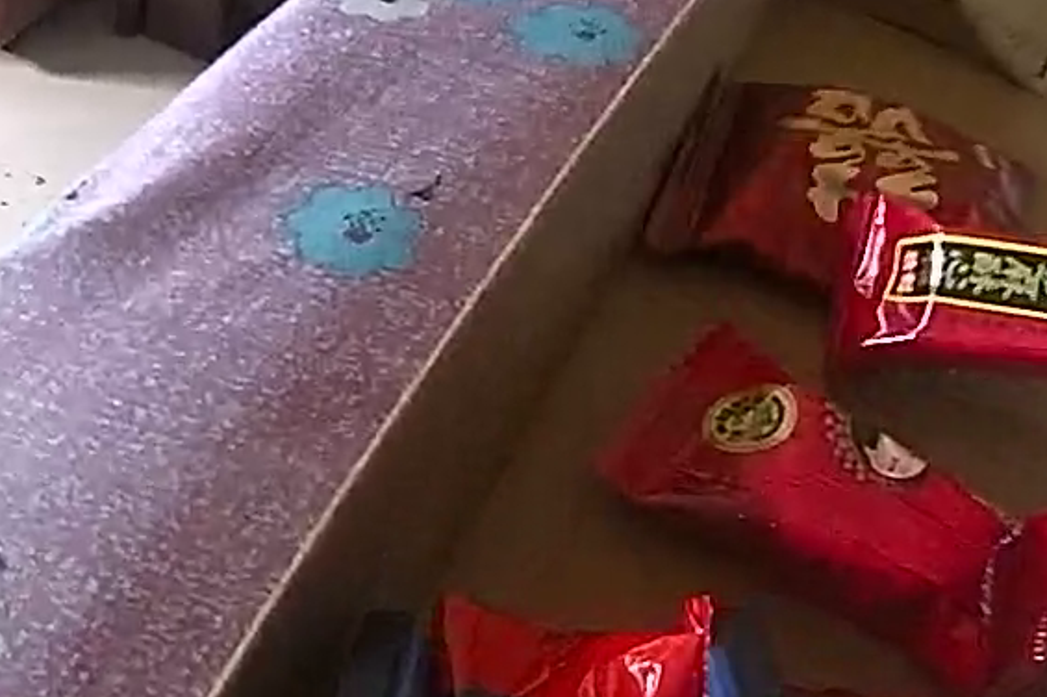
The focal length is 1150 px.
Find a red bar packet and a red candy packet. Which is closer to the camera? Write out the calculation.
Red bar packet: pixel (762, 184), depth ≈ 19.7 cm
Red candy packet: pixel (875, 536), depth ≈ 15.0 cm
Comparison: 15.0 < 19.7
Answer: red candy packet
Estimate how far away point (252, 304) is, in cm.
16.9
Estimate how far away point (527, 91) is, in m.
0.21
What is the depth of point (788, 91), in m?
0.21
